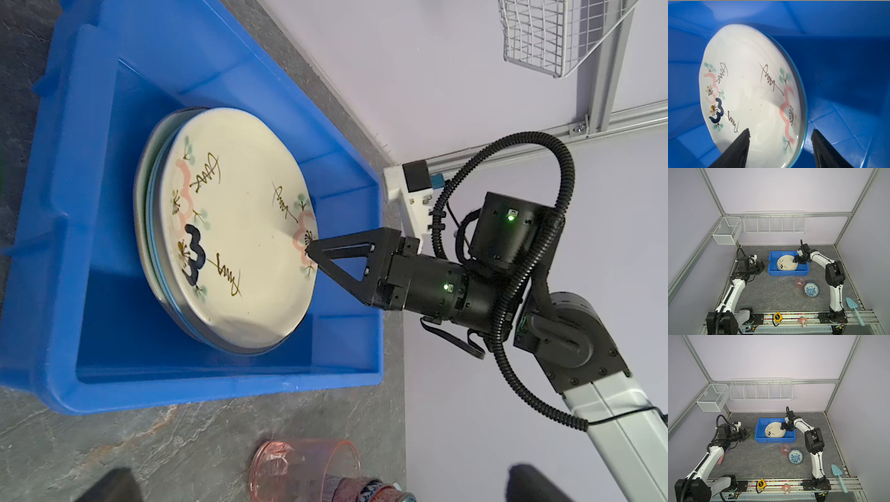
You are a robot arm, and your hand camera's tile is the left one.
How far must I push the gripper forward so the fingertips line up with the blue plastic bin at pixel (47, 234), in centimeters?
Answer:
10.7 centimeters
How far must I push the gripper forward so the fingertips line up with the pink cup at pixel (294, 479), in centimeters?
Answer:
17.3 centimeters
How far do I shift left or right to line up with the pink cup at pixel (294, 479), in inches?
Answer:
0.6 inches to the left
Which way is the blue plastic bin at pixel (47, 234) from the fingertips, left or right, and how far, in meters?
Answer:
0.123 meters to the left
